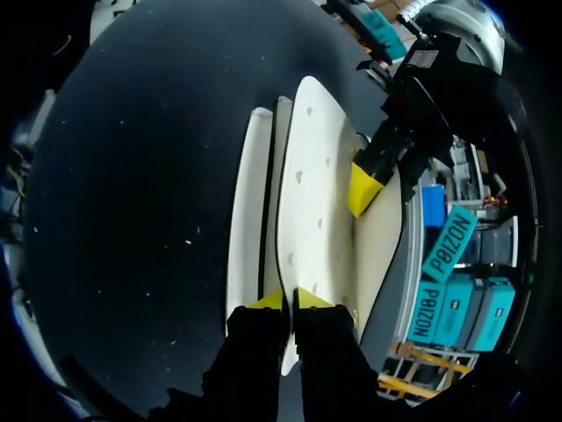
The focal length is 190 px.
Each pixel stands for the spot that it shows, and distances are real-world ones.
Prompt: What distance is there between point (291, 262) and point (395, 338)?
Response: approximately 102.6 centimeters

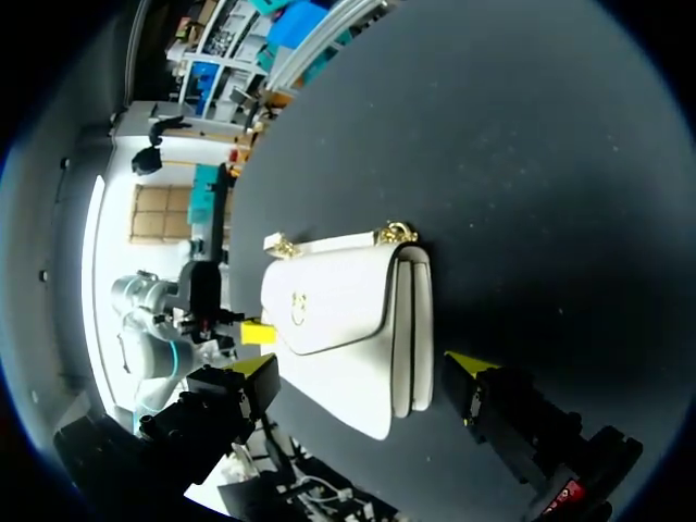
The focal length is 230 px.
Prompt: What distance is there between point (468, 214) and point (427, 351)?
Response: approximately 9.7 centimeters

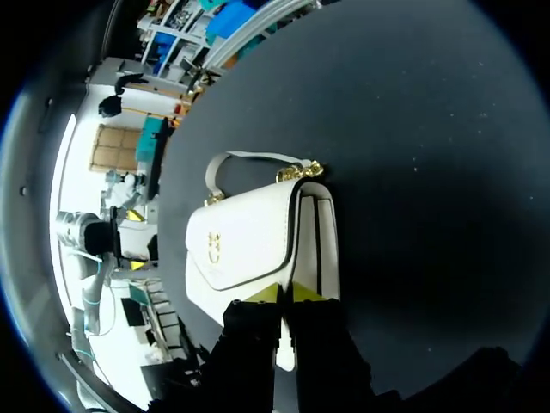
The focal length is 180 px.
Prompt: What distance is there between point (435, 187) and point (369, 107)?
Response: approximately 8.4 centimeters

